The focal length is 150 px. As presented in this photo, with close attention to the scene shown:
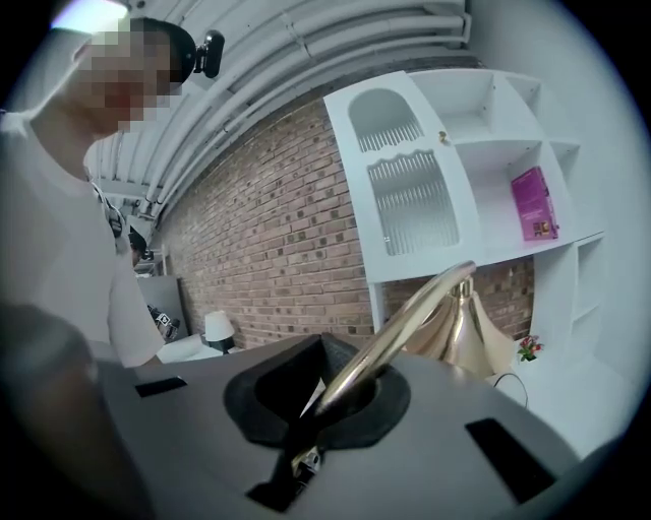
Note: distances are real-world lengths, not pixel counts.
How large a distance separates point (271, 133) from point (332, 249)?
977 millimetres

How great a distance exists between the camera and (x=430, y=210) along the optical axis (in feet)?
1.05

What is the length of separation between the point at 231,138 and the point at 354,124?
4.567 ft

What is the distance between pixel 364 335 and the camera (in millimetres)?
714

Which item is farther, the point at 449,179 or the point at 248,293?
the point at 248,293

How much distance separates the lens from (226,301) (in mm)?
1141

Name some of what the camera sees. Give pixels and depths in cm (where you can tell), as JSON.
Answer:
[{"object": "brick wall", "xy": [274, 235], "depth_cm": 90.7}, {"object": "flared brass shade", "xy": [465, 330]}]

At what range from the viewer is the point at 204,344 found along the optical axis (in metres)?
1.14

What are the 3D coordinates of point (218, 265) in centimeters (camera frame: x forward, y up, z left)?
(116.8, -7.1, 89.6)

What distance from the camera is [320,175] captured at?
77.2 cm

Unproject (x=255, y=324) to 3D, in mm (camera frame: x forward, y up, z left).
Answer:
(1008, -487, 485)

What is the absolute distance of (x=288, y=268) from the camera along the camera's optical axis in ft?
2.86

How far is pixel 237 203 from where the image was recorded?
1.04m

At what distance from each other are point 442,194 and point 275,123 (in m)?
1.22

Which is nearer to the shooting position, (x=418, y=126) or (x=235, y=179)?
(x=418, y=126)

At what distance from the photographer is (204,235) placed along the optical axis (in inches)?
49.36

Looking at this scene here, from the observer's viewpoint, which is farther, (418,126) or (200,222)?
(200,222)

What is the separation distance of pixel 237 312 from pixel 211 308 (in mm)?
455
